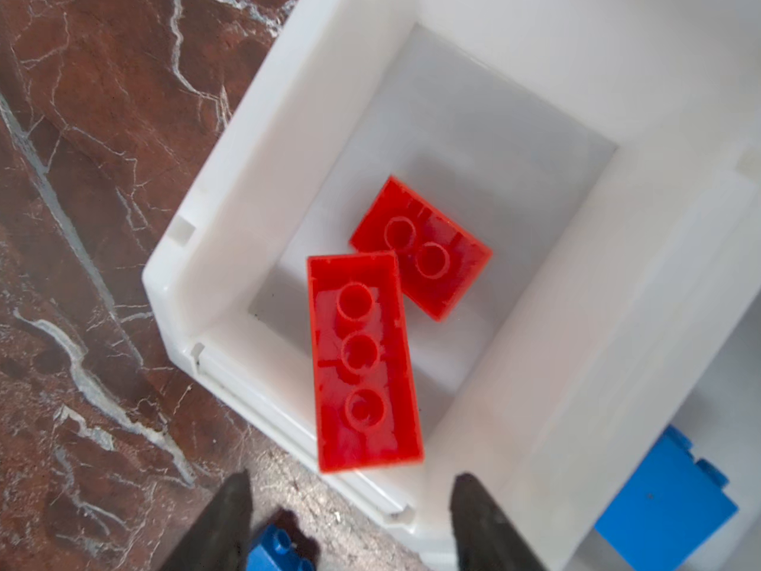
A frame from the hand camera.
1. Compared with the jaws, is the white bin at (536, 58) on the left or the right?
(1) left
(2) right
2
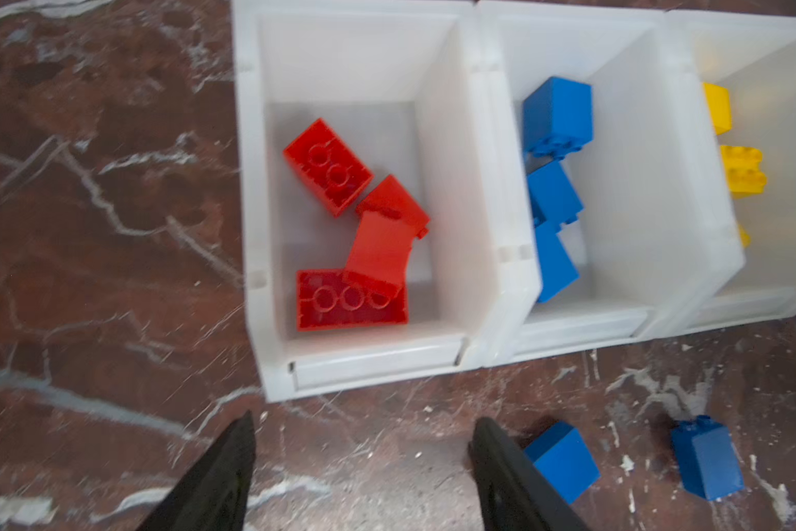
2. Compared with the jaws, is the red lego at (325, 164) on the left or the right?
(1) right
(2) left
2
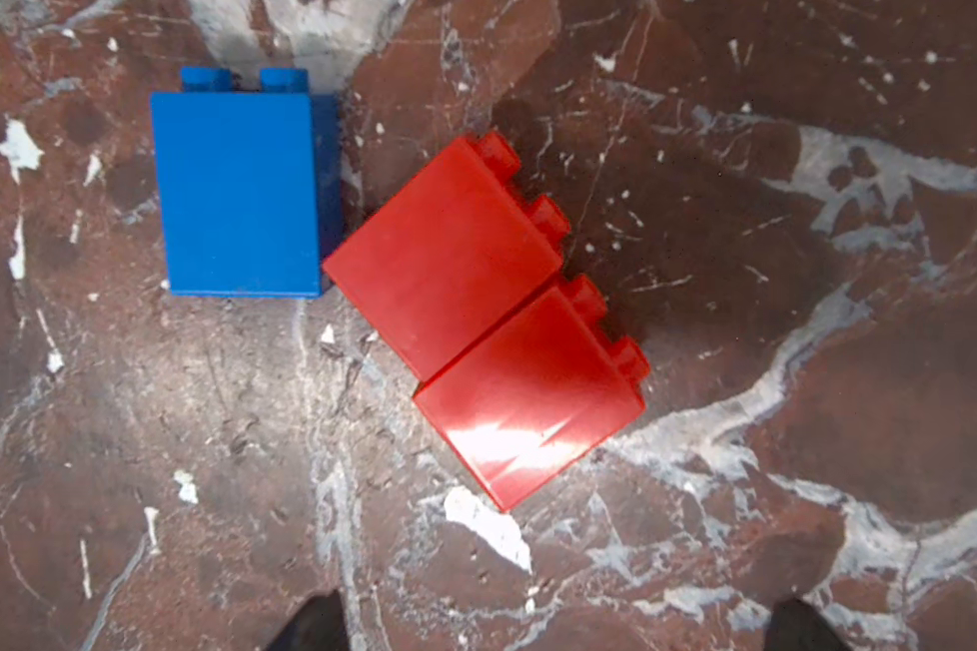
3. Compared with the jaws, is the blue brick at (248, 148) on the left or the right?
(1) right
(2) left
2
